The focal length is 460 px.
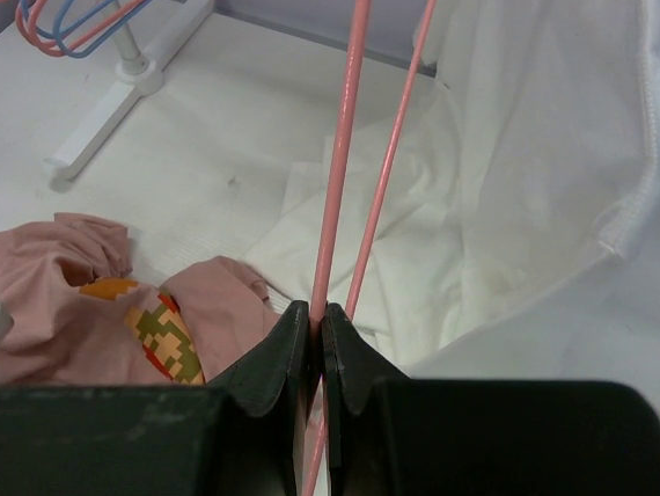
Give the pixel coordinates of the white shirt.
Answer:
(527, 145)

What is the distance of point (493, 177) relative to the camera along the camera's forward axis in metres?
0.36

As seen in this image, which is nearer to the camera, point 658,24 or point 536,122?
point 658,24

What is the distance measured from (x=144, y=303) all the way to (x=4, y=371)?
0.12 metres

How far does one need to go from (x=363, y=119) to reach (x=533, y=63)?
0.946 feet

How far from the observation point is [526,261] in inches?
11.95

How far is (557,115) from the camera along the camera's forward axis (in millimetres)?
260

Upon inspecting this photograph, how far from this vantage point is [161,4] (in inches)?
27.46

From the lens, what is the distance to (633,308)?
455 millimetres

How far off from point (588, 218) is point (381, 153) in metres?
0.34

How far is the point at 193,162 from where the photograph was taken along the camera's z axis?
1.804ft

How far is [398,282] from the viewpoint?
1.445 feet

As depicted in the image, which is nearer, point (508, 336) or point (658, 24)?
point (658, 24)

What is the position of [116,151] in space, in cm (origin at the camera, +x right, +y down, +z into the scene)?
(-26.8, -12.1, 56.2)

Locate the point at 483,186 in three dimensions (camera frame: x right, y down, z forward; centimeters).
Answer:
(13.0, -5.3, 39.0)

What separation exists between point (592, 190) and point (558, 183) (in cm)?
3.8

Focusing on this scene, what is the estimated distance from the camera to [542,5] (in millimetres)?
290

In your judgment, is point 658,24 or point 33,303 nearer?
point 658,24

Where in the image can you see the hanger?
(344,145)
